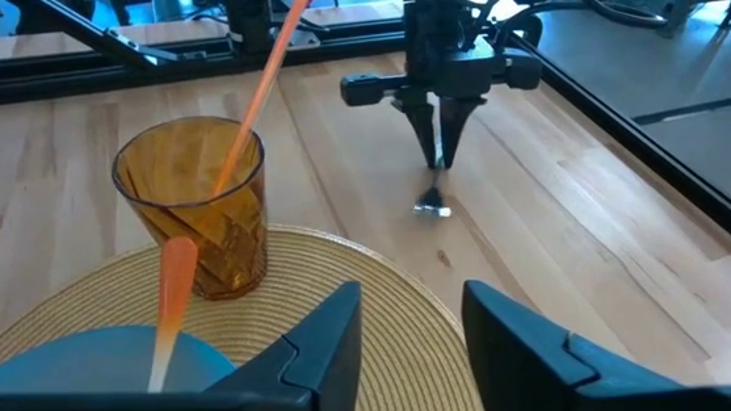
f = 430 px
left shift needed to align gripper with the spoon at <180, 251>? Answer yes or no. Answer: Yes
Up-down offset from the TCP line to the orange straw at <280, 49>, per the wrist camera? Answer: 6.8 cm up
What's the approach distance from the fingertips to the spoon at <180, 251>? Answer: Approx. 10.6 cm
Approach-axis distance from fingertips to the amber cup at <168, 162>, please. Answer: Approx. 18.9 cm
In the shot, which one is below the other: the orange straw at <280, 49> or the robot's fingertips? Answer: The robot's fingertips
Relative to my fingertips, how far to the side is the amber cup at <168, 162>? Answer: 15.2 cm to the left
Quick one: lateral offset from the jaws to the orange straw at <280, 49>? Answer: 7.2 cm to the left
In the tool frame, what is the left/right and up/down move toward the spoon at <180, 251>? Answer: 11.3 cm to the left / 3.1 cm down
